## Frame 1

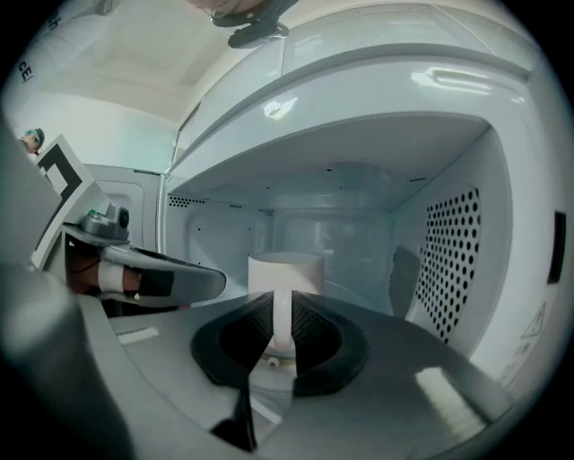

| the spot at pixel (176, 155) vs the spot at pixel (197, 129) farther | spot at pixel (176, 155) |
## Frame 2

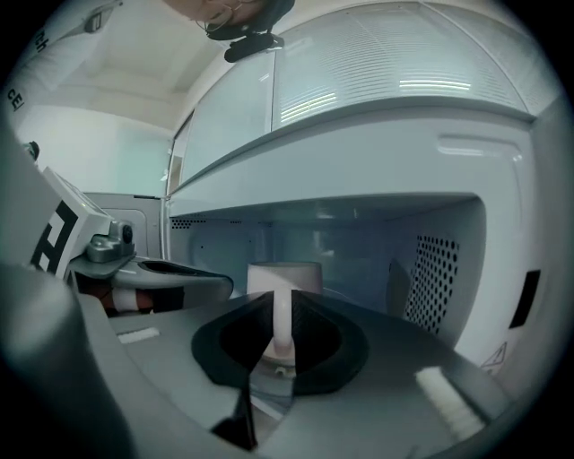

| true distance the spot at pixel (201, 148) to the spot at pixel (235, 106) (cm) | 52 |
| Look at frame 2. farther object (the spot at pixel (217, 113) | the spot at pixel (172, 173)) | spot at pixel (172, 173) |
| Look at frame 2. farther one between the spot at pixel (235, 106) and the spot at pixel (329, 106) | spot at pixel (235, 106) |
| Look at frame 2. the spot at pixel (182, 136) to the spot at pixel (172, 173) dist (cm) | 73 |
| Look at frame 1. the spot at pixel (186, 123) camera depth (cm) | 171 |
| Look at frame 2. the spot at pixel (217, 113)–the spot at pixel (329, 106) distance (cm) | 106 |
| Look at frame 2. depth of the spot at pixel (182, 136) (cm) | 174 |
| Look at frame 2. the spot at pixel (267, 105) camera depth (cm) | 61 |
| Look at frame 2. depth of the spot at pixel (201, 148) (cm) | 104 |
